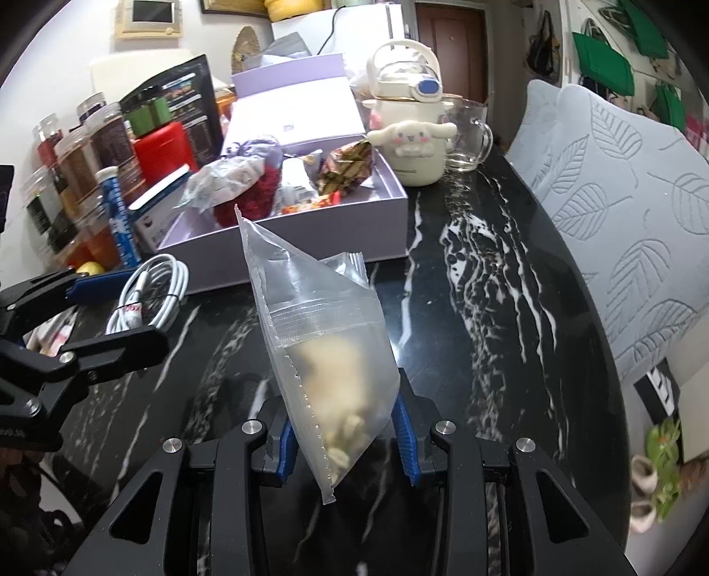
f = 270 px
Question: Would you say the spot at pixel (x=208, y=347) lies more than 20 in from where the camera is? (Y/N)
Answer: N

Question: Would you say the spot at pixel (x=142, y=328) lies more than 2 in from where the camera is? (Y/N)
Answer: Y

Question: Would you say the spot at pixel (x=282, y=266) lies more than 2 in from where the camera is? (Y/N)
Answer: Y

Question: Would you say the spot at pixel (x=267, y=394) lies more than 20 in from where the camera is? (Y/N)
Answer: N

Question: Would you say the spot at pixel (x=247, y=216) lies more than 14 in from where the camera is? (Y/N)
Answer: N

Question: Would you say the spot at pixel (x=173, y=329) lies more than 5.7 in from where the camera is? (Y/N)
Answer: Y

